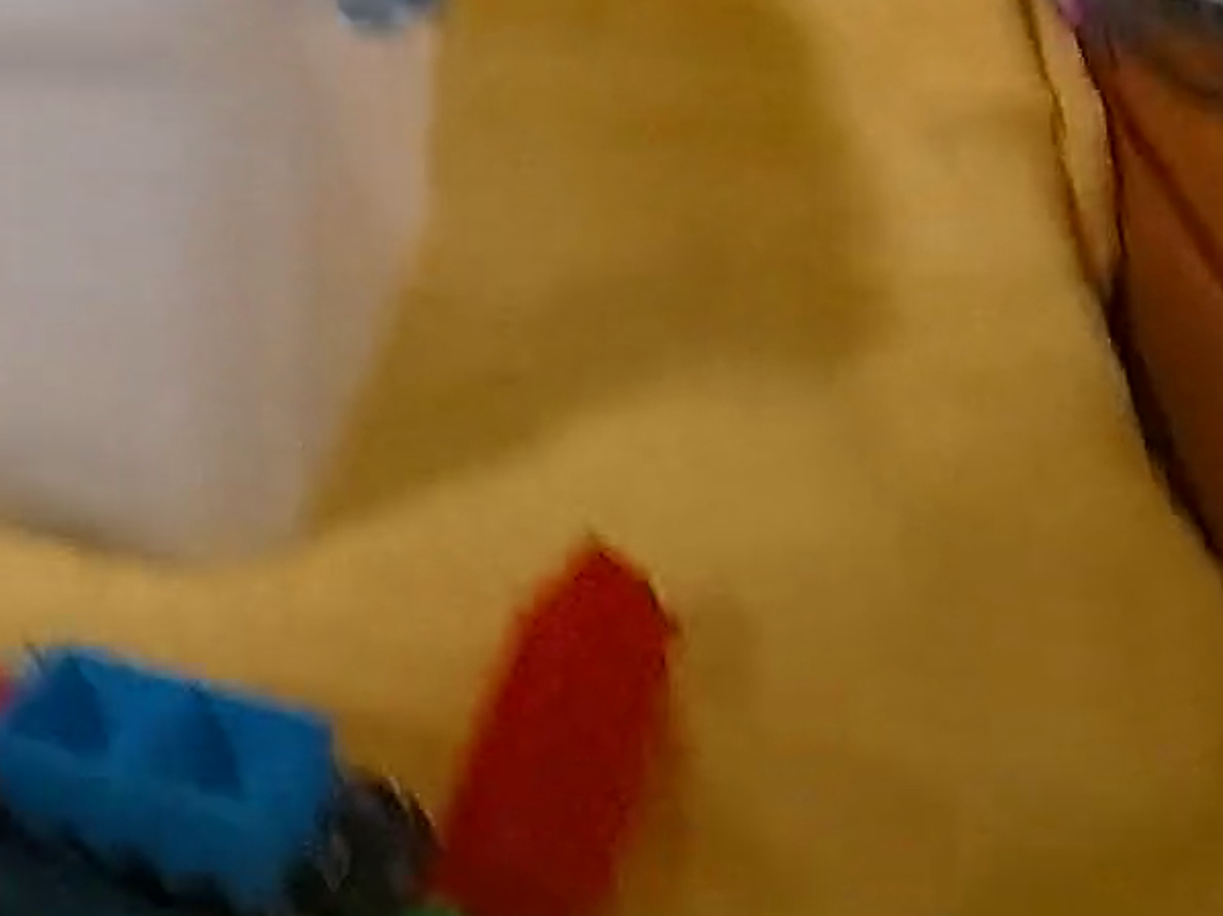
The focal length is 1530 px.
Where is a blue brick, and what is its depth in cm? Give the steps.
Pixel: (193, 786)
Opposite edges: (120, 865), (186, 680)
Span in the image = sqrt((186 - 120)^2 + (865 - 680)^2) = 196 px
True span ≈ 2.9 cm
Distance = focal length * true span / span in the image = 1530 * 2.9 / 196 = 22.6 cm
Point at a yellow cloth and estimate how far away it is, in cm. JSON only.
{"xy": [749, 305], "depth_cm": 36.9}
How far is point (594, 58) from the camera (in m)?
0.411
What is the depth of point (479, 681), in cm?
27.9
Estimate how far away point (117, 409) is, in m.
0.276
